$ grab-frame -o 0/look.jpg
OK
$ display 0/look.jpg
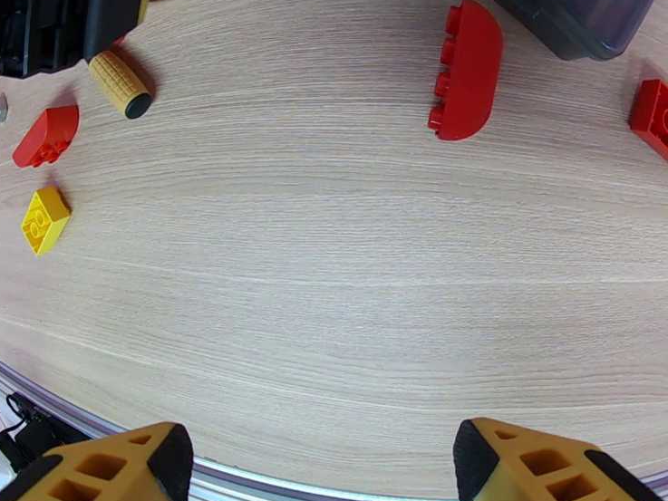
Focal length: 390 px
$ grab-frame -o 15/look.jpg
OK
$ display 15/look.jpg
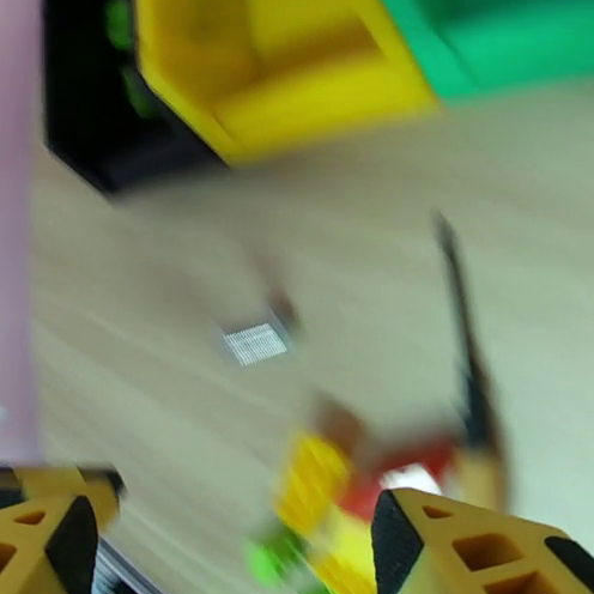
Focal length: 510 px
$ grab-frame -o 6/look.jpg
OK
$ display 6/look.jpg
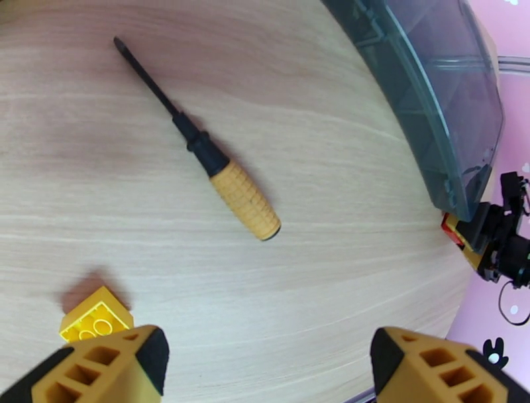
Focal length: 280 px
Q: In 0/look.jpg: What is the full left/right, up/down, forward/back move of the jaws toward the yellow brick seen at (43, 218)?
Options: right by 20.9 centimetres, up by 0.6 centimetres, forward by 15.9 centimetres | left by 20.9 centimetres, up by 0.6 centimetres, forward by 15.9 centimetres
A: left by 20.9 centimetres, up by 0.6 centimetres, forward by 15.9 centimetres
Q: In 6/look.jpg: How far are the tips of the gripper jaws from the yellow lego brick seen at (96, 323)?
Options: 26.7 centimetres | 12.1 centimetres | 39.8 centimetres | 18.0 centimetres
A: 12.1 centimetres
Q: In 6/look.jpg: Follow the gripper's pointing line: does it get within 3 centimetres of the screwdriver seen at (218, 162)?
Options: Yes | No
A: No
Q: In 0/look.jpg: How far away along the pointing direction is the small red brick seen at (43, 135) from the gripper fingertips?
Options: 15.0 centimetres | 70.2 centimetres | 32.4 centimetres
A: 15.0 centimetres
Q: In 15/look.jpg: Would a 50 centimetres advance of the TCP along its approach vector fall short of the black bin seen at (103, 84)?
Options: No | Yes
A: No
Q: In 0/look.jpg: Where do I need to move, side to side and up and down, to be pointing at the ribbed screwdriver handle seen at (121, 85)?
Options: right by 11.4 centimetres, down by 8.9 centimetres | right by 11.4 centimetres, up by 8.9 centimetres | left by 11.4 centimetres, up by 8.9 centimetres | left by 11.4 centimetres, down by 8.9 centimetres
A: left by 11.4 centimetres, up by 8.9 centimetres
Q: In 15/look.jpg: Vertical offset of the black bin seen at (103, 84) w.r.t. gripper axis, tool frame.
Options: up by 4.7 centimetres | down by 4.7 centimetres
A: up by 4.7 centimetres
